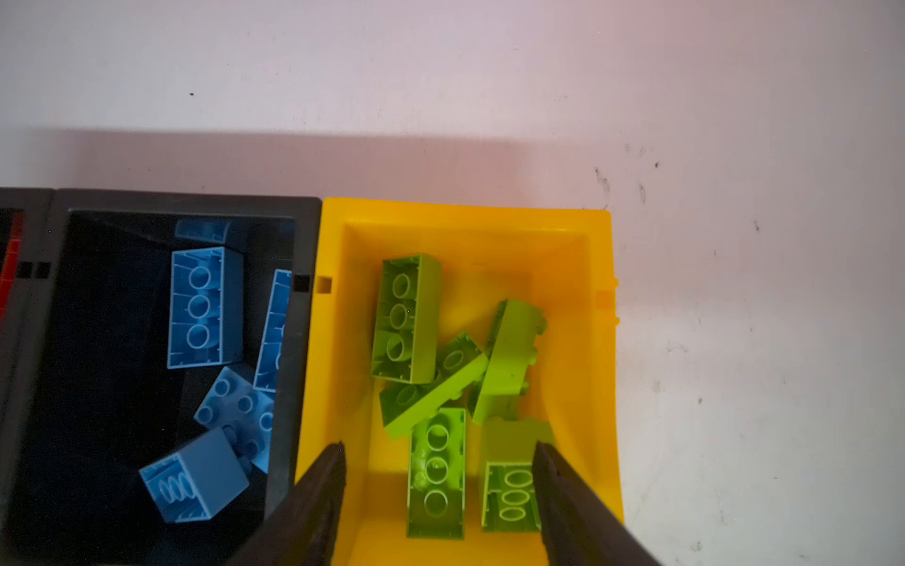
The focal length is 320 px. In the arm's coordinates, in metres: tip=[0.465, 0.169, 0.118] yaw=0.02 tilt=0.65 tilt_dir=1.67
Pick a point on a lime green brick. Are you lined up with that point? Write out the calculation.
Lime green brick: at (438, 435)
Going straight down, the gripper lands at: (439, 411)
Gap right in the image ≈ -0.001 m
Gap up in the image ≈ -0.016 m
Image right, in the arm's axes = (cos(yaw), sin(yaw)) = (cos(0.02), sin(0.02)) = (1.000, 0.020)
Image up, in the arm's axes = (-sin(yaw), cos(yaw)) = (-0.020, 1.000)
Move = gap right · image right + gap up · image up = -0.001 · (1.000, 0.020) + (-0.016) · (-0.020, 1.000) = (-0.001, -0.016) m
New position = tip + move = (0.465, 0.169) + (-0.001, -0.016) = (0.464, 0.153) m
Distance to move = √((-0.001)² + (-0.016)²) = 0.016 m
Lined up (within 0.02 m)? 0.016 < 0.02, so yes
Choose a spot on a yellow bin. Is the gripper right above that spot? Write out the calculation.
Yellow bin: at (535, 256)
Going straight down, the gripper lands at: (439, 411)
Gap right in the image ≈ 0.049 m
Gap up in the image ≈ 0.073 m
Image right, in the arm's axes = (cos(yaw), sin(yaw)) = (cos(0.02), sin(0.02)) = (1.000, 0.020)
Image up, in the arm's axes = (-sin(yaw), cos(yaw)) = (-0.020, 1.000)
Move = gap right · image right + gap up · image up = 0.049 · (1.000, 0.020) + 0.073 · (-0.020, 1.000) = (0.048, 0.074) m
New position = tip + move = (0.465, 0.169) + (0.048, 0.074) = (0.513, 0.243) m
Distance to move = √(0.048² + 0.074²) = 0.088 m
Lined up (within 0.02 m)? 0.088 ≥ 0.02, so no
